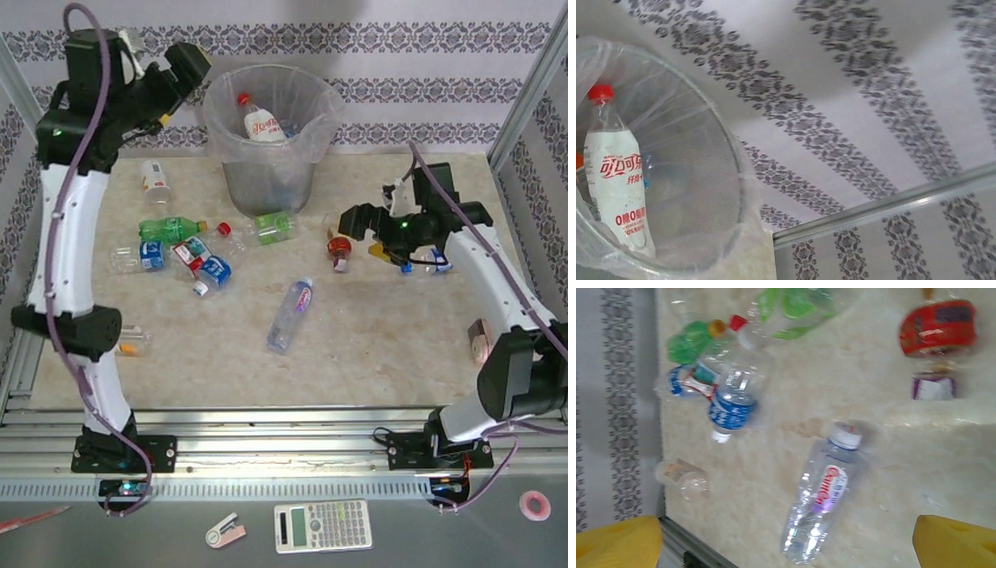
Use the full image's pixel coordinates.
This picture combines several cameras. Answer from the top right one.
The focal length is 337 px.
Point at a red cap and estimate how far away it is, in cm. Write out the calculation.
Location: (601, 93)
Edge pixels: (588, 92), (612, 92)
Size in the image = 612 - 588 = 24 px
Real size ≈ 2.8 cm
Depth = focal length · real size / size in the image = 337 · 2.8 / 24 = 39.3 cm
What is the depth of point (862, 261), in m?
0.835
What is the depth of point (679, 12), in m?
0.363
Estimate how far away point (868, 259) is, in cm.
82.6
